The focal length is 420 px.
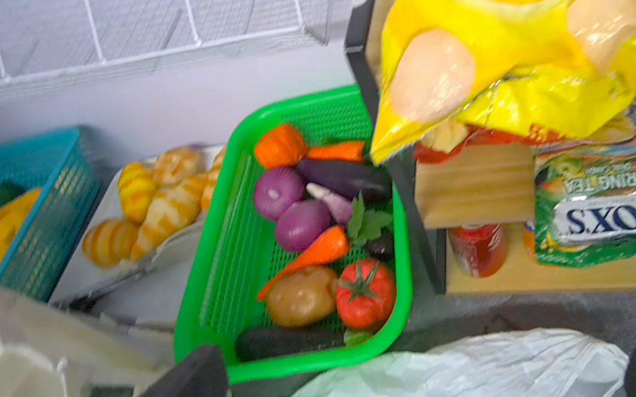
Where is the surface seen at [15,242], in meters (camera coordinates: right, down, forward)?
(-0.395, 0.045, 0.716)

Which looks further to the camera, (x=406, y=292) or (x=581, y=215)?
(x=406, y=292)

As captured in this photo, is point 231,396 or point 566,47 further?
point 231,396

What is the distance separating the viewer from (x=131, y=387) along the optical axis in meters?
0.458

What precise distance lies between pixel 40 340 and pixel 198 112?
431 mm

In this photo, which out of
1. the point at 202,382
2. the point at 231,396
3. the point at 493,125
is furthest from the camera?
the point at 231,396

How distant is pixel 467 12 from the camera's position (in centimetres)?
18.2

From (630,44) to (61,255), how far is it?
33.14 inches

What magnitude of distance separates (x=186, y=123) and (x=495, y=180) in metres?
0.588

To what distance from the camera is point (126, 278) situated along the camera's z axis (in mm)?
719

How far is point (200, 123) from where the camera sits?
2.618 ft

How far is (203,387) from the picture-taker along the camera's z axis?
10.2cm

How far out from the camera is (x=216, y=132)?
0.811 m

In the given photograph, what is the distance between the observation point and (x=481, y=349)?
0.412 m

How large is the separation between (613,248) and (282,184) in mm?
445

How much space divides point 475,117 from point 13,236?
0.752m

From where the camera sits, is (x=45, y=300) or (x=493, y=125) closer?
(x=493, y=125)

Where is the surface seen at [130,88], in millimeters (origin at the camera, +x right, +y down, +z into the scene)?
(-290, -174, 760)

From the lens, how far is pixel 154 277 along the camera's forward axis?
2.373 feet

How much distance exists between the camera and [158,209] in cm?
73.3

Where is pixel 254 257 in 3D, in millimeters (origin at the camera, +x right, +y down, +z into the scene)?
(-77, 70, 635)

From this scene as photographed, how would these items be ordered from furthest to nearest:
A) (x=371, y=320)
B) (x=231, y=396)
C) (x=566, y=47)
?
(x=231, y=396), (x=371, y=320), (x=566, y=47)

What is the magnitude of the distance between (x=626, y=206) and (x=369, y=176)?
1.149ft
